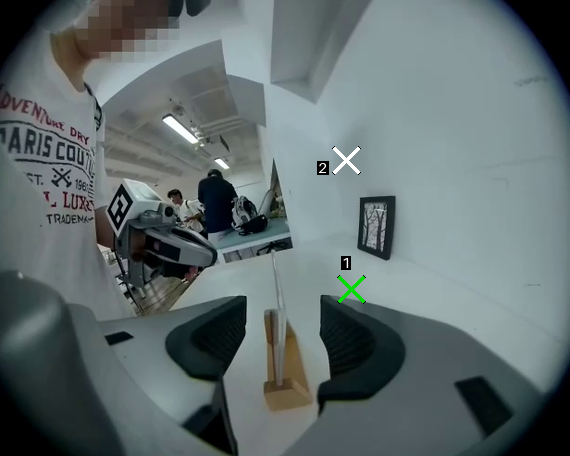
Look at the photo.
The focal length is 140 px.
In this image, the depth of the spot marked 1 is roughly 25.0 centimetres.
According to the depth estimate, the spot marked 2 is 41.7 centimetres from the camera.
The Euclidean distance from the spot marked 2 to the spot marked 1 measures 39.1 centimetres.
